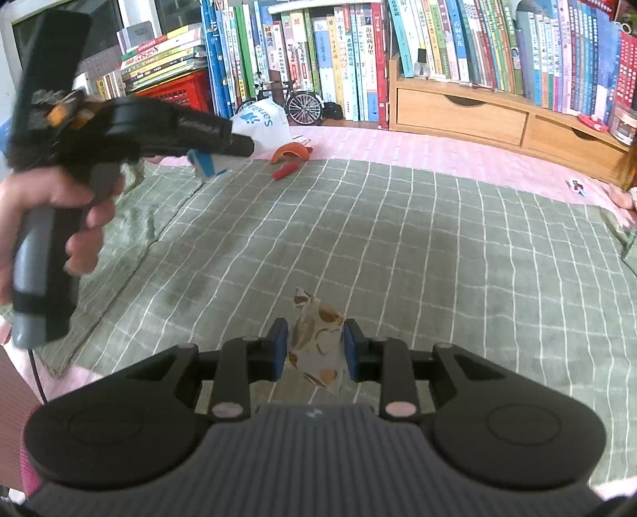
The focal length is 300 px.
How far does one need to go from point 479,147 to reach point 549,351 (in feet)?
1.162

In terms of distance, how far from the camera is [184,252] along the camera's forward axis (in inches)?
11.81

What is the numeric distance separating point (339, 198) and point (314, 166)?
87 mm

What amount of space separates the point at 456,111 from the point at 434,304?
365 mm

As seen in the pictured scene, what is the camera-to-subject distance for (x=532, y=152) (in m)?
0.387

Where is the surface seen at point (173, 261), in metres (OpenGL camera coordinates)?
(-0.155, -0.007, -0.294)

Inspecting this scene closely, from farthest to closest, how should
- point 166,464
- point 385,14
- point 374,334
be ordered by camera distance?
point 385,14
point 374,334
point 166,464

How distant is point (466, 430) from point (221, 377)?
5.9cm

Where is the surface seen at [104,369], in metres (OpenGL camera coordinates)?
(-0.198, -0.107, -0.208)

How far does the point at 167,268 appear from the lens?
0.943 feet

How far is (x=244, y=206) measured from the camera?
13.58 inches

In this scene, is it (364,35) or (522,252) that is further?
(364,35)

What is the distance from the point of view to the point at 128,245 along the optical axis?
1.055ft

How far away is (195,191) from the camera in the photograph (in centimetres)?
38.6

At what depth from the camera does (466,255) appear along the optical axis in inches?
10.09

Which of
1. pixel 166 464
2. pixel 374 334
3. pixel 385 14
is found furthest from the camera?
pixel 385 14

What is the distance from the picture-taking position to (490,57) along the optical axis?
0.365 meters

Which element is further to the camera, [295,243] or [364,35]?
[364,35]

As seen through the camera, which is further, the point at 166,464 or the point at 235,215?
the point at 235,215

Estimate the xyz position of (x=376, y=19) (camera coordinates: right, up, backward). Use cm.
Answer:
(9.3, 36.9, -34.8)

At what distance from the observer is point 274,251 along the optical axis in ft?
0.939

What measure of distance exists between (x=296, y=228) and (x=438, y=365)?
0.796 feet

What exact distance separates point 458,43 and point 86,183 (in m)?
0.553
